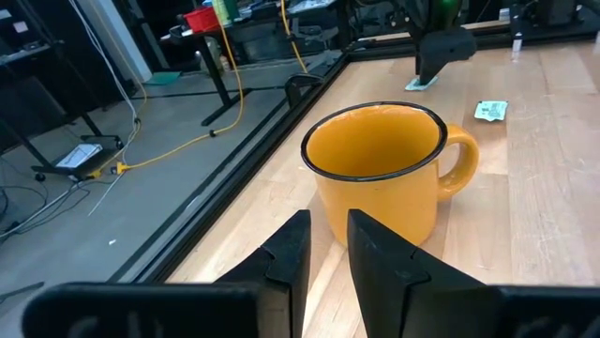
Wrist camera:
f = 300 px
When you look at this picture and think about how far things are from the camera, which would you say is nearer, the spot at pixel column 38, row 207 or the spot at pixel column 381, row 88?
Of the spot at pixel column 38, row 207 and the spot at pixel column 381, row 88, the shallower in depth is the spot at pixel column 381, row 88.
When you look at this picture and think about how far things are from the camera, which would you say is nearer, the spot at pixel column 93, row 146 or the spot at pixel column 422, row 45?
Of the spot at pixel column 93, row 146 and the spot at pixel column 422, row 45, the shallower in depth is the spot at pixel column 422, row 45.
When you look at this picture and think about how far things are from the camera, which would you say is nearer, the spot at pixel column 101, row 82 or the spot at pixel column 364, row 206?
Of the spot at pixel column 101, row 82 and the spot at pixel column 364, row 206, the shallower in depth is the spot at pixel column 364, row 206.
